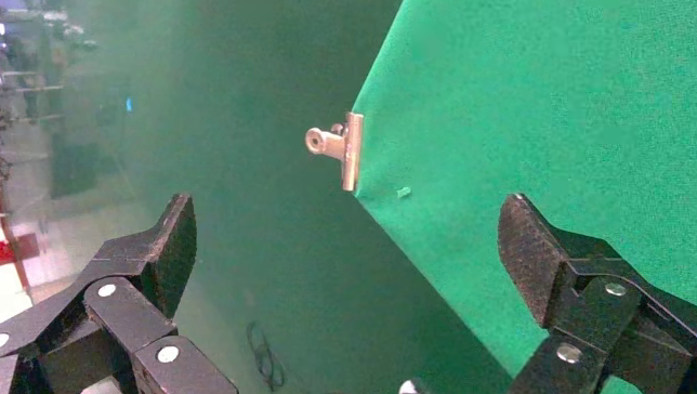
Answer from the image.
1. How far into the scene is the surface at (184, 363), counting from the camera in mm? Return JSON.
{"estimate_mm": 83}
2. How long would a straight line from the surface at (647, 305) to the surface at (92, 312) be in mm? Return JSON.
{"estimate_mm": 121}
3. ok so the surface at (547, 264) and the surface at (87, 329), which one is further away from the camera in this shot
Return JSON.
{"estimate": "surface at (547, 264)"}
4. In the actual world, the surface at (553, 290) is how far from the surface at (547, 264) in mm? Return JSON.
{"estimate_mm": 7}
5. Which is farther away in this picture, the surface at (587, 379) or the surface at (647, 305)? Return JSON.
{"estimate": "surface at (647, 305)"}
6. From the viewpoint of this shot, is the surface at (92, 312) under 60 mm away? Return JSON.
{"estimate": false}
